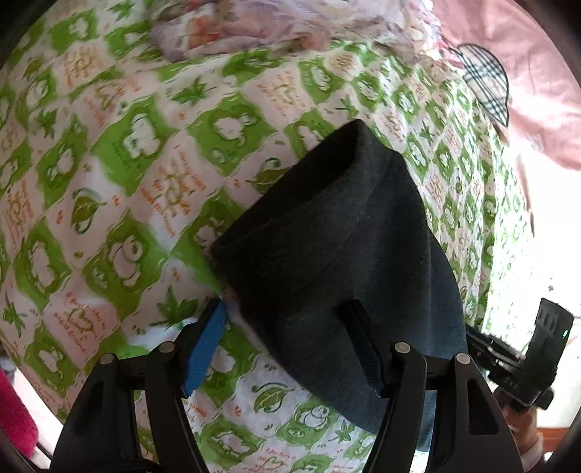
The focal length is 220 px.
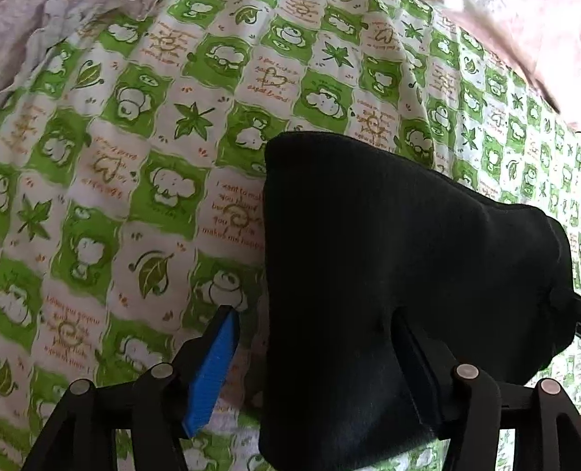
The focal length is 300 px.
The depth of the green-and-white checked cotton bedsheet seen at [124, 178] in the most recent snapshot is 5.9in.
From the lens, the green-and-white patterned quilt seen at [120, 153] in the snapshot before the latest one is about 3.4in away.
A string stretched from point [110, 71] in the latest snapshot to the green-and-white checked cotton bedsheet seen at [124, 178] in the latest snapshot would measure 3.1in.
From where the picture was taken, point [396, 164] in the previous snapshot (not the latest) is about 4.9in away.
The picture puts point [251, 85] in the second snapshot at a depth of 7.2in.
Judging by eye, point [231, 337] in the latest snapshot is 4.3in from the camera.
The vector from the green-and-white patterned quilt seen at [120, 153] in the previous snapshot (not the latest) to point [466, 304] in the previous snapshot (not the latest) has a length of 14.2in.
